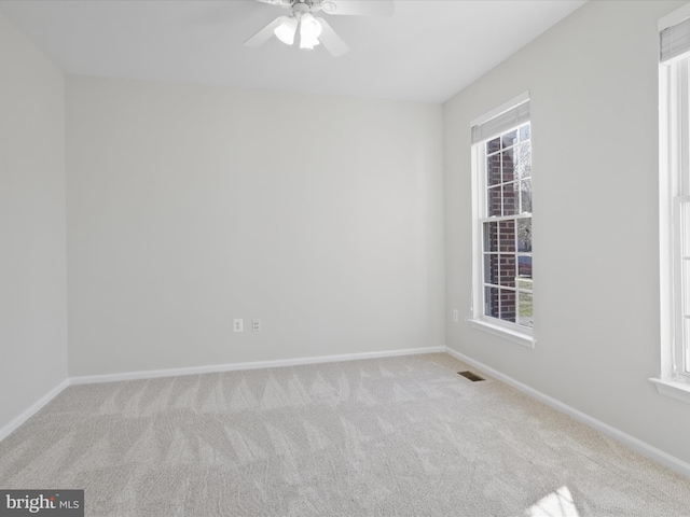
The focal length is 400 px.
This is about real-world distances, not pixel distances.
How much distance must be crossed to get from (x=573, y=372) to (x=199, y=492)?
2.38 m

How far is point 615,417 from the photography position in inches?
93.7

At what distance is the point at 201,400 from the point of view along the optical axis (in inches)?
121

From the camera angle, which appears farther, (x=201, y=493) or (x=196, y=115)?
(x=196, y=115)

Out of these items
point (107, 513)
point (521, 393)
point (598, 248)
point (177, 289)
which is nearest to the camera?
point (107, 513)

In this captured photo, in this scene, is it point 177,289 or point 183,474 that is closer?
point 183,474

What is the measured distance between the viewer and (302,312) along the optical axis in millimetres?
3971

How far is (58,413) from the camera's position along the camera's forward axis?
2.86m

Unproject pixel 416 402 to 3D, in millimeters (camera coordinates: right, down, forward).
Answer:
(533, 1070, 2977)

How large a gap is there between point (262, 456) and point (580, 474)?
5.44ft

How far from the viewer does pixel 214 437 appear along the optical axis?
2.46m

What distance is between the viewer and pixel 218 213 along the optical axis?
375cm

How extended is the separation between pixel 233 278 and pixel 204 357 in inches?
30.6

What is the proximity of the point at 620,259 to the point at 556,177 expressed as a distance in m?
0.75

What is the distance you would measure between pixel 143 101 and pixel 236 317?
2.12 m

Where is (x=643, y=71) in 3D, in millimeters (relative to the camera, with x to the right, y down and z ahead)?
(1616, -1014, 2170)

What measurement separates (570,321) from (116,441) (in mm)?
2998

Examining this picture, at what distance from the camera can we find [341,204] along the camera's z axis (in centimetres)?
406

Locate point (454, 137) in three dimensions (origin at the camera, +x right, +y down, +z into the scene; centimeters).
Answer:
(113, -125, 412)

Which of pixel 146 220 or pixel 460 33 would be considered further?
pixel 146 220

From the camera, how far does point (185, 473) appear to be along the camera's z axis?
81.2 inches

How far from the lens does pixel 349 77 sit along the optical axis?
360cm

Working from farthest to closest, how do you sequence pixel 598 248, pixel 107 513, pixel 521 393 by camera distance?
pixel 521 393 → pixel 598 248 → pixel 107 513
